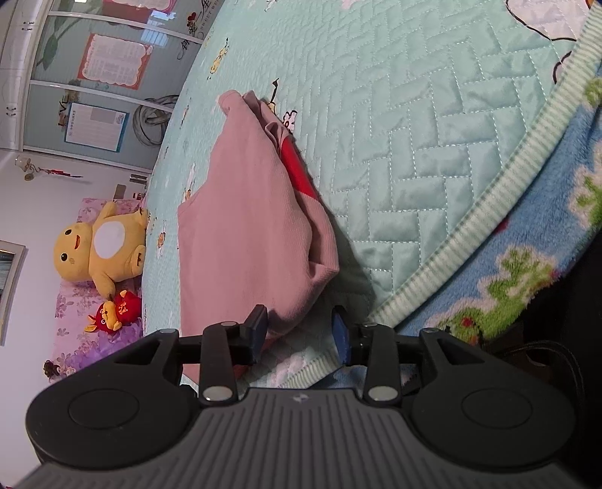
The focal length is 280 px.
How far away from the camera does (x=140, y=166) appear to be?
238.7cm

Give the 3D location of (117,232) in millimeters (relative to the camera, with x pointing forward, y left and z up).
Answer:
(1260, 984, 69)

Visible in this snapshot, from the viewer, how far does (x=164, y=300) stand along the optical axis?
672 millimetres

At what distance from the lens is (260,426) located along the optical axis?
0.050 metres

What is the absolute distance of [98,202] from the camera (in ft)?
5.374

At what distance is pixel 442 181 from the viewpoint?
122mm

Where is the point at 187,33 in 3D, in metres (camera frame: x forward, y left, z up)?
(1.663, 0.940, 1.735)

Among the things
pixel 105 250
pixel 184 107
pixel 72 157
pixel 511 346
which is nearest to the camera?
pixel 511 346

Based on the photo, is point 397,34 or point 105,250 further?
point 105,250

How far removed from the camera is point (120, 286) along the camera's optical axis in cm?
128.7

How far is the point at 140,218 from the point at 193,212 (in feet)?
4.090

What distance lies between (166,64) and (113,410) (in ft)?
8.558

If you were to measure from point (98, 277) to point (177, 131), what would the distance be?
34.41 inches

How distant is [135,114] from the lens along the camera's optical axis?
2007 mm

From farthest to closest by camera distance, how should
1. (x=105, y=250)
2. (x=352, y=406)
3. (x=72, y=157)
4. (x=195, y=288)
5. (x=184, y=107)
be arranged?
(x=72, y=157) > (x=105, y=250) > (x=184, y=107) > (x=195, y=288) > (x=352, y=406)

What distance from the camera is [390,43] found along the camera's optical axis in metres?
0.152

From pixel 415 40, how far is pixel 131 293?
1418 millimetres

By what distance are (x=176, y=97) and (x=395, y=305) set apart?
263.4 centimetres

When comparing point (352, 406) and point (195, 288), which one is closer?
point (352, 406)

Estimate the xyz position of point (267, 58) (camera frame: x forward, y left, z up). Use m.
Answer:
(0.335, 0.050, 0.267)

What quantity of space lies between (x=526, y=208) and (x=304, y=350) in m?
0.160

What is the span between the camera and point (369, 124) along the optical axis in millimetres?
164

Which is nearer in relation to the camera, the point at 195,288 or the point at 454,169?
the point at 454,169
